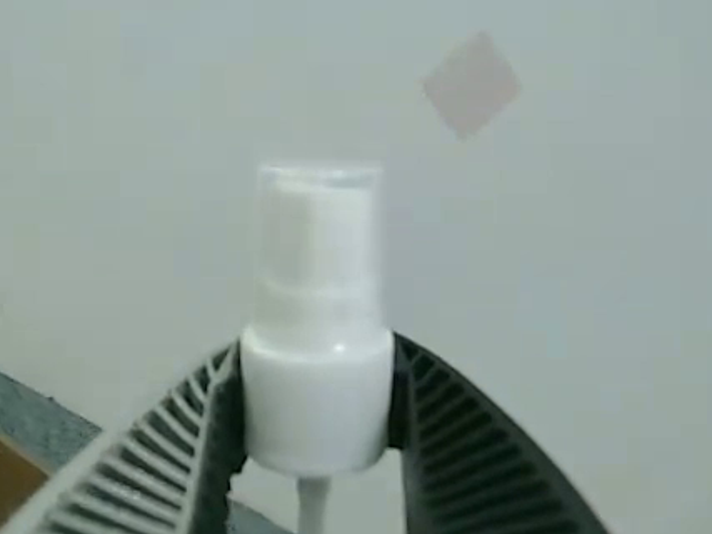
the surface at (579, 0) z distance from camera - 517 mm.
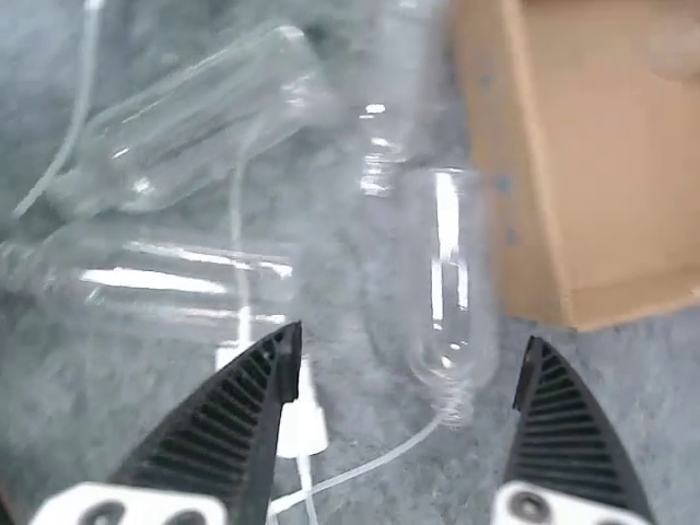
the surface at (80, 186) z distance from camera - 208 mm.
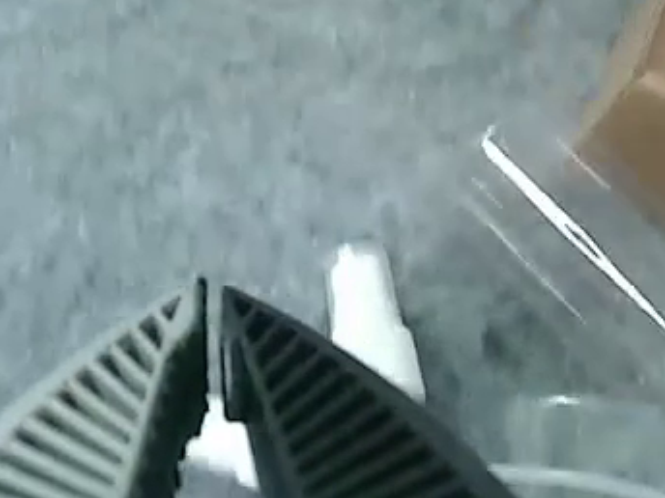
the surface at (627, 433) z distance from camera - 230 mm.
